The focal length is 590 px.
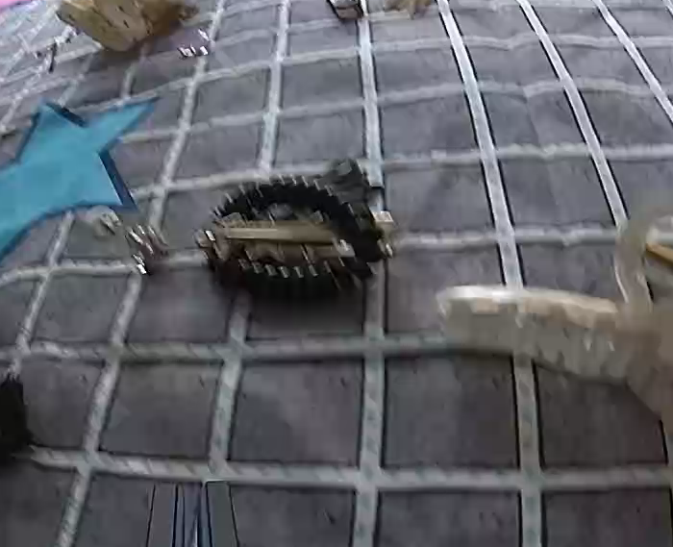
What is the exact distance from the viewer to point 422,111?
234mm

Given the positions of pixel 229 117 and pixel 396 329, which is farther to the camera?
pixel 229 117

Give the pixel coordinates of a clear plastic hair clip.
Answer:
(614, 342)

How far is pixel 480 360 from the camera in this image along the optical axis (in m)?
0.163

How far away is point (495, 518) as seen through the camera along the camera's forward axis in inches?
5.33

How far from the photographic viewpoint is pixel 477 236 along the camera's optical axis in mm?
190

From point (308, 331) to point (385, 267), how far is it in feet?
0.107

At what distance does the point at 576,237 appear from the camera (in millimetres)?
182

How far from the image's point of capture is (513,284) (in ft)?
0.577

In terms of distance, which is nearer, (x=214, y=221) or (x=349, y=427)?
(x=349, y=427)

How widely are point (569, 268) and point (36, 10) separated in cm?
49.9

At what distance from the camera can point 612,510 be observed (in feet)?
0.427

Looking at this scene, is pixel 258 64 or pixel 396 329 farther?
pixel 258 64

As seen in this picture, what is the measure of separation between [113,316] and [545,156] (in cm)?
16.7

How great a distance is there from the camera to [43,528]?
150 millimetres

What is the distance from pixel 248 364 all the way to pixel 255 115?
0.125 metres

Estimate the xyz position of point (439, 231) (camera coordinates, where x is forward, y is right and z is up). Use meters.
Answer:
(0.194, 0.034, 0.014)

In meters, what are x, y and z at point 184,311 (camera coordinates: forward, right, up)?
(0.192, -0.051, -0.013)
